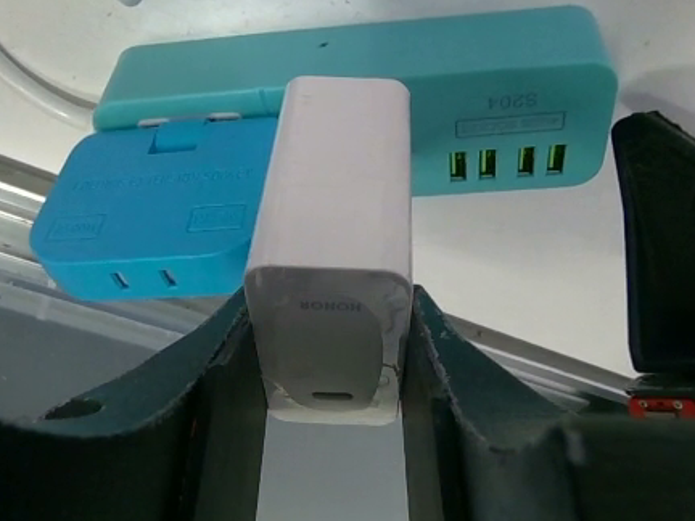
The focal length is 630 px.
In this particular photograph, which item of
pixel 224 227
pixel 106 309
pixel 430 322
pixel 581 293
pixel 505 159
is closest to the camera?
pixel 430 322

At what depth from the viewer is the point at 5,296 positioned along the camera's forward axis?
1.030 feet

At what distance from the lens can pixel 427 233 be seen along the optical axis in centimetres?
27.3

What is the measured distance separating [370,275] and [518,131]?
0.104m

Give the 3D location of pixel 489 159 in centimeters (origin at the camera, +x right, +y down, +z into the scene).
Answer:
(4.6, -3.2, 20.0)

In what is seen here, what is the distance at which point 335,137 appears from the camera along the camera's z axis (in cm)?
12.7

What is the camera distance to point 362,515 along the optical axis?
53.8 centimetres

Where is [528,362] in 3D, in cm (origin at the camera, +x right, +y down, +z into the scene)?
(9.9, 5.6, 34.7)

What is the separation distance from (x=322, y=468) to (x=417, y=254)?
0.241 metres

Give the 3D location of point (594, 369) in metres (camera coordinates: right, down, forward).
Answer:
(0.139, 0.061, 0.354)

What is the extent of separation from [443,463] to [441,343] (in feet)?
0.100

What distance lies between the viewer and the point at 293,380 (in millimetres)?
127

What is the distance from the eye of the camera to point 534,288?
0.300 metres

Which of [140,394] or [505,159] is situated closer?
[140,394]

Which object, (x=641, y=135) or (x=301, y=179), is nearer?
(x=301, y=179)

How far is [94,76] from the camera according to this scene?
21.7 centimetres

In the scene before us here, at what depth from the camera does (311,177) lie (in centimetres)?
12.0

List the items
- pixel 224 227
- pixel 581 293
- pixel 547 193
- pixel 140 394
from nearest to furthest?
pixel 140 394
pixel 224 227
pixel 547 193
pixel 581 293

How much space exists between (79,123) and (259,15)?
7.9cm

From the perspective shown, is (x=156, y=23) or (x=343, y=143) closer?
(x=343, y=143)

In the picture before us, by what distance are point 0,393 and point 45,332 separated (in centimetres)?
8.6

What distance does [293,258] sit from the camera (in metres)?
0.109
